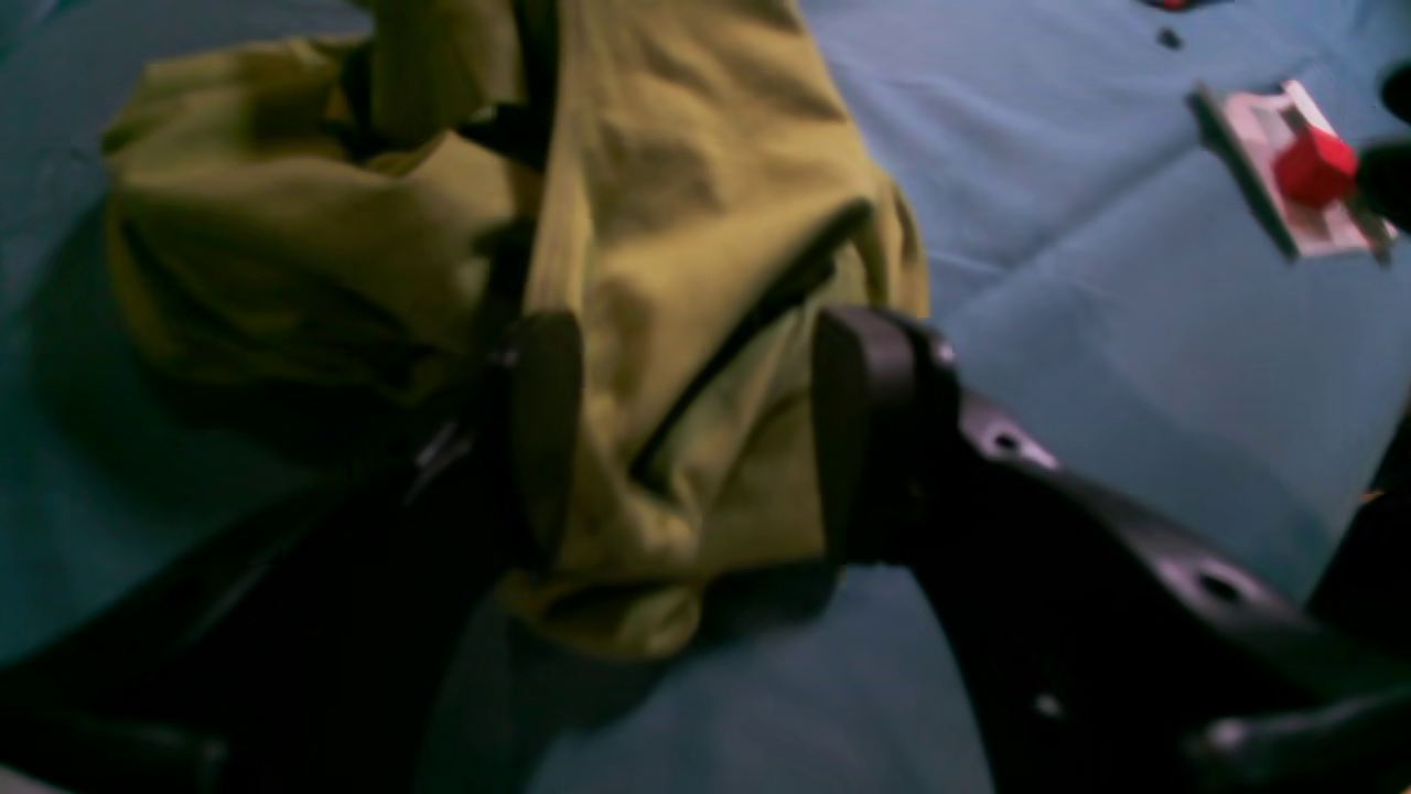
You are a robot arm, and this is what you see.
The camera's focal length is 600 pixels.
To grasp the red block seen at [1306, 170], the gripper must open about 3.7 centimetres.
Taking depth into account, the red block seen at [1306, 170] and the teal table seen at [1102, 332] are 18.6 centimetres apart.
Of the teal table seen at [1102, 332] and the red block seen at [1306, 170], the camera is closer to the teal table.
